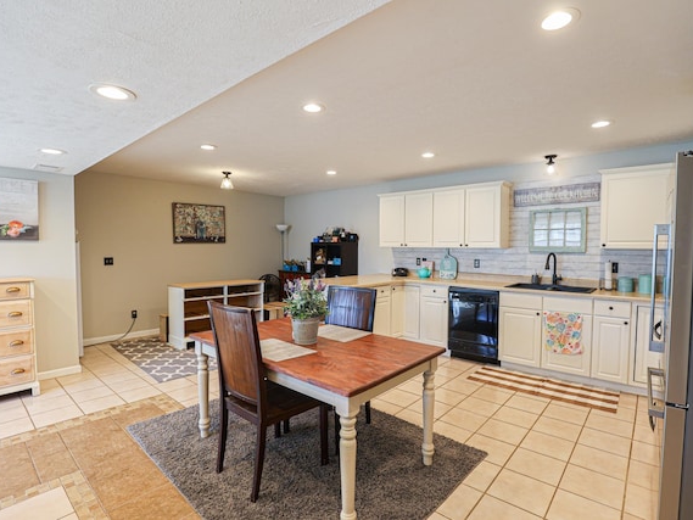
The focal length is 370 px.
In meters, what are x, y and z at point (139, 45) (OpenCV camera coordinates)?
(-0.77, -0.80, 1.41)

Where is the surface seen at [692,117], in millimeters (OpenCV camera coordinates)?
(2607, -1072, 2721)

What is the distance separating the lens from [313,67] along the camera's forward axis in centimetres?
203

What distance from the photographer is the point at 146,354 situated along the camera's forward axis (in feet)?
15.3

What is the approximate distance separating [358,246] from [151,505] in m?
4.57

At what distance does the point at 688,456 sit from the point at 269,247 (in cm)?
651

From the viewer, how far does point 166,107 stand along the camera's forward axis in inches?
81.2

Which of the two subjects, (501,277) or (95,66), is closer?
(95,66)

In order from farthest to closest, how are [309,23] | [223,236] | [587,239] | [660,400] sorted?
[223,236]
[587,239]
[660,400]
[309,23]

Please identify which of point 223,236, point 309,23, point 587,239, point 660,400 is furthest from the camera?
point 223,236

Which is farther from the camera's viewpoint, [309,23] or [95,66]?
[95,66]

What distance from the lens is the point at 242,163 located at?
4444mm

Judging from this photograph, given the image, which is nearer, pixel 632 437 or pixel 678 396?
pixel 678 396

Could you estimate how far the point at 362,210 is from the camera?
6058 mm

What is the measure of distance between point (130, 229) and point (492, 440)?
5.24 metres

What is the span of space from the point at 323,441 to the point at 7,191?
11.9 feet

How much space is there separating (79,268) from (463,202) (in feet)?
16.0

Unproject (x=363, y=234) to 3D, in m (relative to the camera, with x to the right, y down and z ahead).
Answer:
(0.29, -0.42, 6.05)

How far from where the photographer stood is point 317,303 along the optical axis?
93.2 inches

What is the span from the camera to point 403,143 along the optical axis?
3.51 metres

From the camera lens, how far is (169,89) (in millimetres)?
1819

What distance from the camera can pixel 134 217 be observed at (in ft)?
17.7

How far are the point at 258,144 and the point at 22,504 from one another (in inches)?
118
